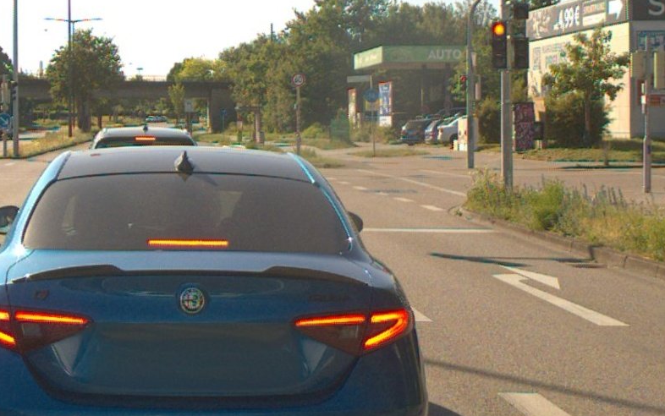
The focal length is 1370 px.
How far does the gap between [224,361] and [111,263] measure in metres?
0.50

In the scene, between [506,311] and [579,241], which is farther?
[579,241]

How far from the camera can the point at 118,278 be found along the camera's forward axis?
4.54 metres

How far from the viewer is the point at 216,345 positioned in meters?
4.67

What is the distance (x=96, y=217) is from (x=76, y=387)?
2.26ft

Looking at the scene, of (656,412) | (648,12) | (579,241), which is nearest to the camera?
(656,412)

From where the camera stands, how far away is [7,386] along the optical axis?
14.9ft

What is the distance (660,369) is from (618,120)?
50288 millimetres

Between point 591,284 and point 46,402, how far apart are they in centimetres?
1054

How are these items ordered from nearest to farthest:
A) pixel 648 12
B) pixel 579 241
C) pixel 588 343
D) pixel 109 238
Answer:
pixel 109 238
pixel 588 343
pixel 579 241
pixel 648 12

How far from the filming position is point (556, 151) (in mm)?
54445

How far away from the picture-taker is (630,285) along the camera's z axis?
1436cm

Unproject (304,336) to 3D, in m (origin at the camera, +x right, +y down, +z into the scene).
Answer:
(-0.10, 0.42, 4.71)

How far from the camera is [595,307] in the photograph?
12.5m

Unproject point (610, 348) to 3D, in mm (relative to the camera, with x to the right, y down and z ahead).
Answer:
(1957, 949, 10054)

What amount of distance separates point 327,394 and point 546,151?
2006 inches

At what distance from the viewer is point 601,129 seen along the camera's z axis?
56.2m

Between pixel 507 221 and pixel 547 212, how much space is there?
1797 mm

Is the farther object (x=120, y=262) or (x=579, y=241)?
(x=579, y=241)

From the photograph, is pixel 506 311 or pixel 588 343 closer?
pixel 588 343

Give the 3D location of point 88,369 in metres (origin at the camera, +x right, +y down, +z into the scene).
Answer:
(-0.82, 0.52, 4.54)

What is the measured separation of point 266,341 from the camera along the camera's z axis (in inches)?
183

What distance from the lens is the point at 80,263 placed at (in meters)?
4.69
